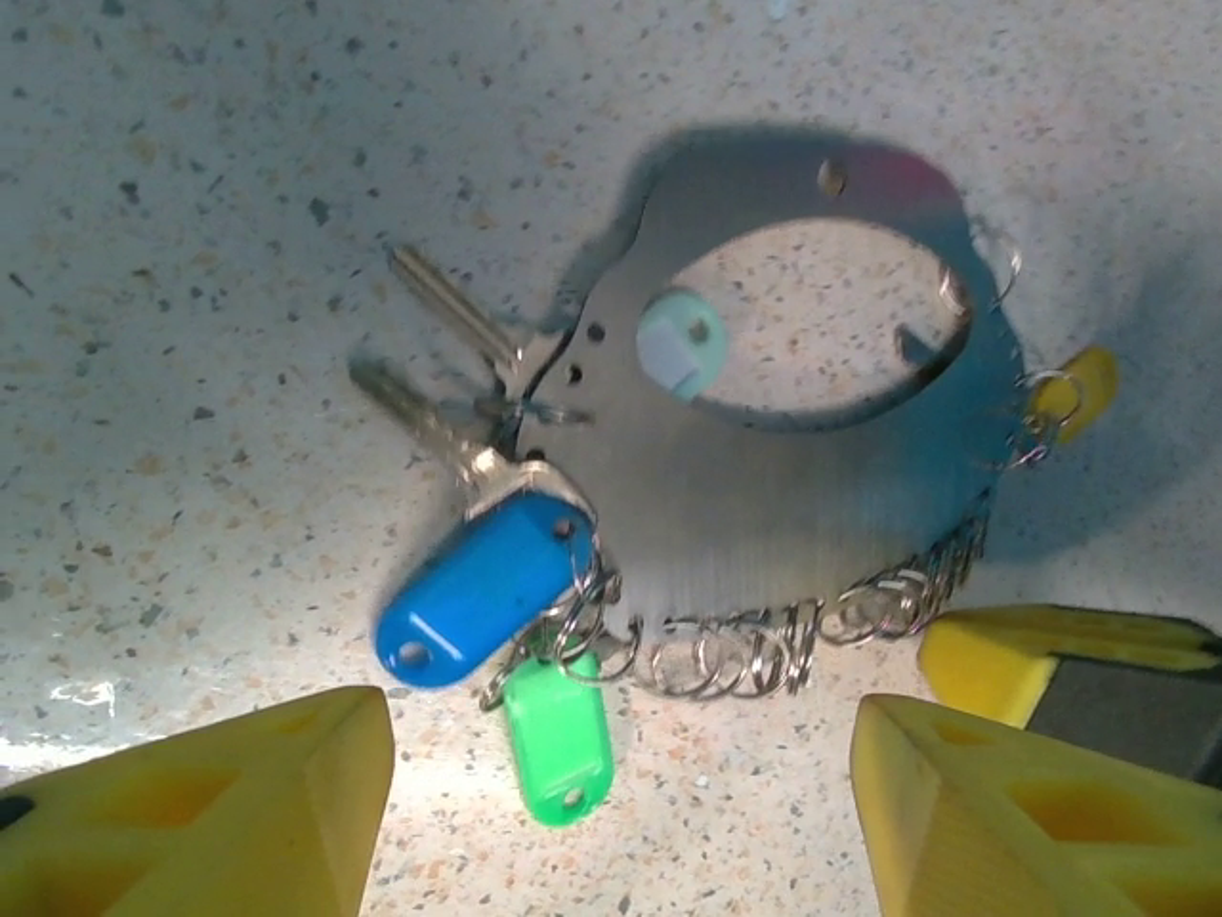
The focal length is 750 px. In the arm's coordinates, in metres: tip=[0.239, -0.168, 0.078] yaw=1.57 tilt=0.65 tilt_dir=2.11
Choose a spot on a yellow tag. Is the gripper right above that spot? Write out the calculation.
Yellow tag: at (1070, 388)
Where the gripper would land: (455, 598)
Gap right in the picture ~ 0.222 m
Gap up in the picture ~ 0.031 m
Picture right, in the arm's axes = (cos(yaw), sin(yaw)) = (cos(1.57), sin(1.57)) = (0.001, 1.000)
Picture up, in the arm's axes = (-sin(yaw), cos(yaw)) = (-1.000, 0.001)
Move = gap right * picture right + gap up * picture up = 0.222 * (0.001, 1.000) + 0.031 * (-1.000, 0.001) = (-0.031, 0.222) m
Goal = tip + move = (0.239, -0.168) + (-0.031, 0.222) = (0.208, 0.054) m
Length of the move = sqrt((-0.031)**2 + 0.222**2) = 0.224 m
Lined up (within 0.02 m)? 0.224 >= 0.02, so no
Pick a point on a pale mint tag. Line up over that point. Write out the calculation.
Pale mint tag: at (678, 341)
Where the gripper would land: (455, 598)
Gap right in the picture ~ 0.057 m
Gap up in the picture ~ 0.047 m
Picture right, in the arm's axes = (cos(yaw), sin(yaw)) = (cos(1.57), sin(1.57)) = (0.001, 1.000)
Picture up, in the arm's axes = (-sin(yaw), cos(yaw)) = (-1.000, 0.001)
Move = gap right * picture right + gap up * picture up = 0.057 * (0.001, 1.000) + 0.047 * (-1.000, 0.001) = (-0.047, 0.057) m
Goal = tip + move = (0.239, -0.168) + (-0.047, 0.057) = (0.192, -0.111) m
Length of the move = sqrt((-0.047)**2 + 0.057**2) = 0.074 m
Lined up before the move (within 0.02 m)? 0.074 >= 0.02, so no
